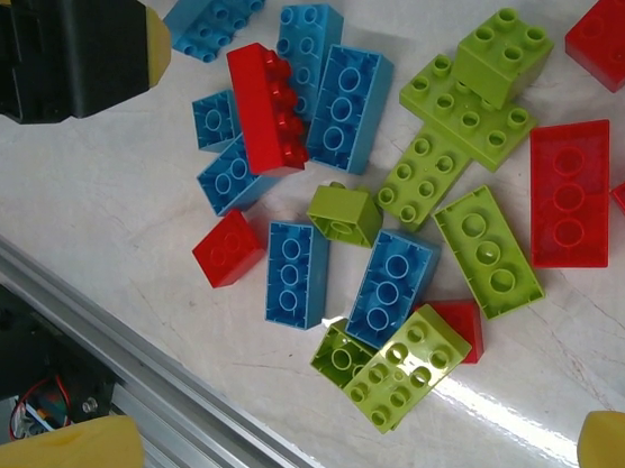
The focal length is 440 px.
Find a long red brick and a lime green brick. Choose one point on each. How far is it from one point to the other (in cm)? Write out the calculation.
Long red brick: at (571, 193), depth ≈ 19.7 cm
Lime green brick: at (407, 367), depth ≈ 21.7 cm
Gap across the image ≈ 10.9 cm
Depth gap = 21.7 - 19.7 = 2.0 cm
Total distance = sqrt(gap across the image^2 + depth gap^2) = sqrt(10.9^2 + 2.0^2) = 11.1 cm
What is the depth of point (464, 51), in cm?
20.0
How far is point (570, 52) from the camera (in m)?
0.20
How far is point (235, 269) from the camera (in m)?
0.29
